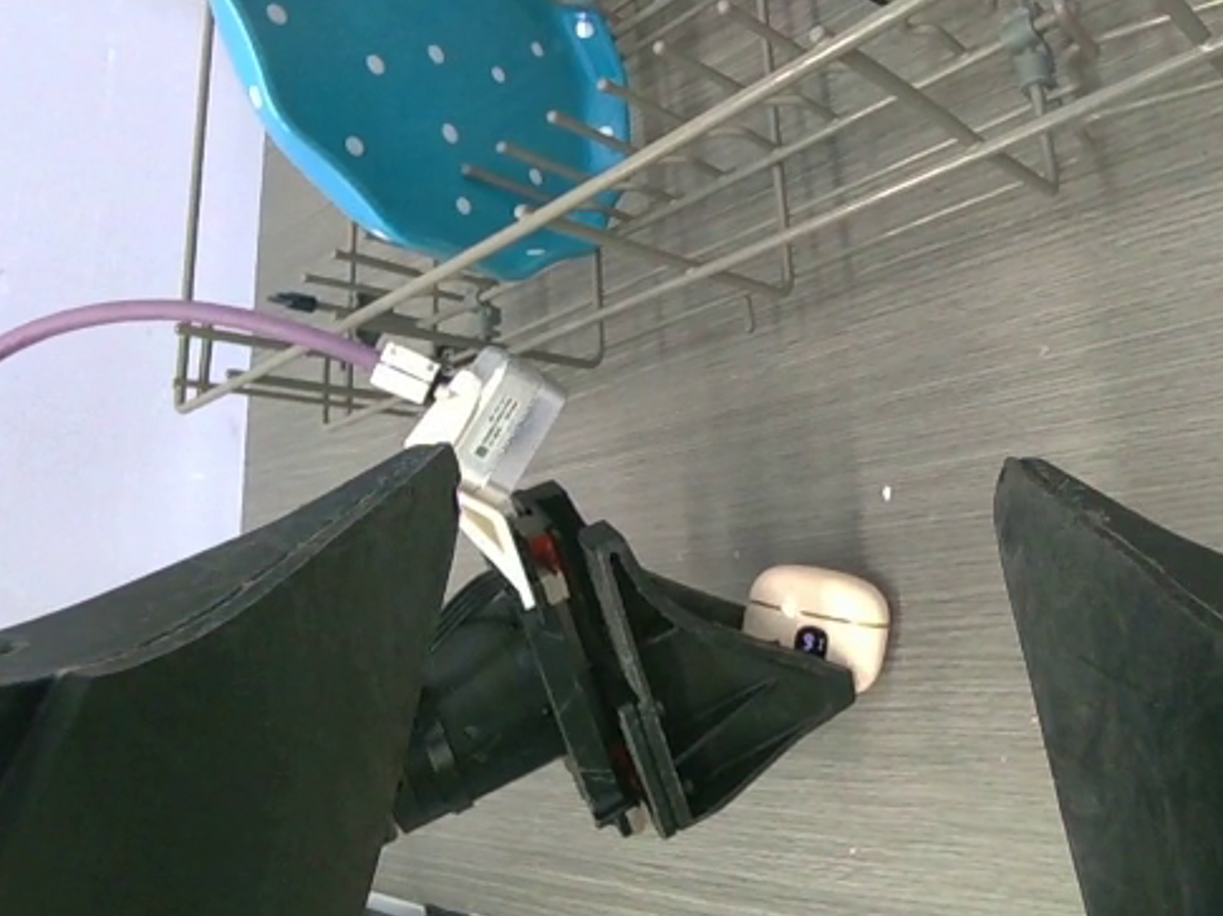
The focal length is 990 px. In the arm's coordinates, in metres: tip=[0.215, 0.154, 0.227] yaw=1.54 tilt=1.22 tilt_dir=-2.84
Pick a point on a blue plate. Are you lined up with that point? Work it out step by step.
Blue plate: pixel (409, 34)
Where the gripper would land if it went straight down: (1195, 538)
Error right in the picture ~ -0.215 m
Error up in the picture ~ 0.187 m
Picture right, in the arm's axes = (cos(yaw), sin(yaw)) = (cos(1.54), sin(1.54)) = (0.031, 1.000)
Picture up, in the arm's axes = (-sin(yaw), cos(yaw)) = (-1.000, 0.031)
Move = error right * picture right + error up * picture up = -0.215 * (0.031, 1.000) + 0.187 * (-1.000, 0.031) = (-0.194, -0.209) m
Goal = tip + move = (0.215, 0.154) + (-0.194, -0.209) = (0.021, -0.055) m
Length of the move = sqrt((-0.194)**2 + (-0.209)**2) = 0.285 m
Lined up (within 0.02 m)? 0.285 >= 0.02, so no
